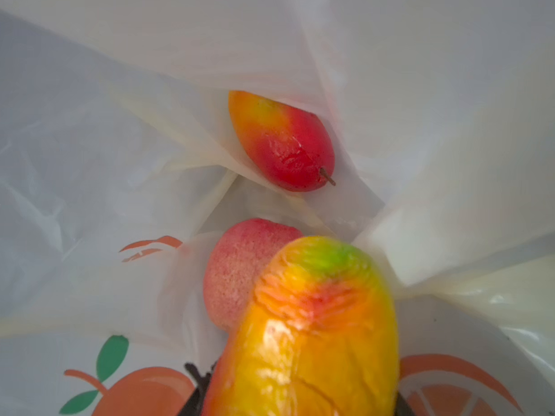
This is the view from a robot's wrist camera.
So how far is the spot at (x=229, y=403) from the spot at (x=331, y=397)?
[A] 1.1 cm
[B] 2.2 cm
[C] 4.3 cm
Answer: B
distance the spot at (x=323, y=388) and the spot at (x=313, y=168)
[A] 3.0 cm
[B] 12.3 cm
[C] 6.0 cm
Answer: B
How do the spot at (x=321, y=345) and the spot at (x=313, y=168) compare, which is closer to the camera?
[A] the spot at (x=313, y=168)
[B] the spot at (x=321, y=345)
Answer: B
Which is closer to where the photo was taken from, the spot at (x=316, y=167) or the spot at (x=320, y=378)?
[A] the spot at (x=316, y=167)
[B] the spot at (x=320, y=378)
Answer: B
